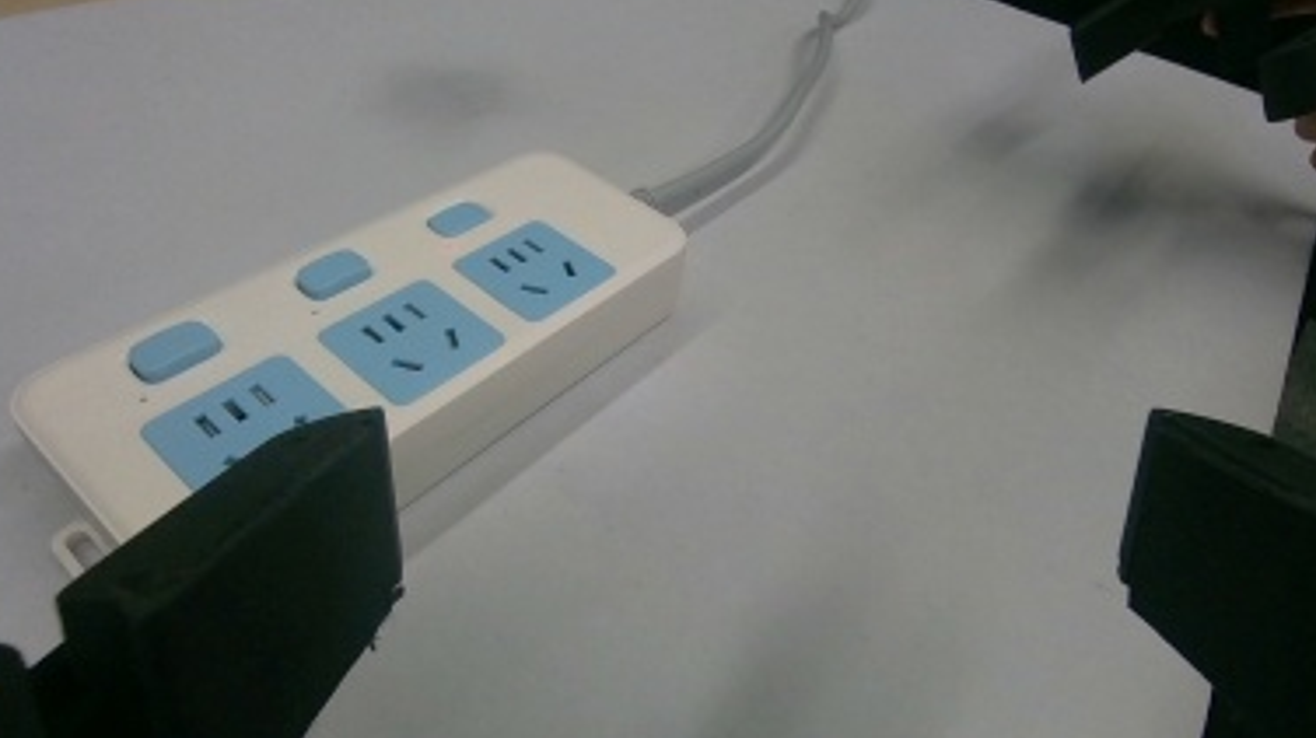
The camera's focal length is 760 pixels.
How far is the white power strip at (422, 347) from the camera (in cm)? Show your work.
Physical size ≈ 16.3 cm
Edges: (82, 499), (680, 234)
Size in pixels = √((680 − 82)² + (499 − 234)²) = 654 px
Depth = focal length × physical size / size in pixels = 760 × 16.3 / 654 = 18.9 cm
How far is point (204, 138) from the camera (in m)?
0.286
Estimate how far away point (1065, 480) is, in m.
0.231
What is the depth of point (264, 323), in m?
0.188
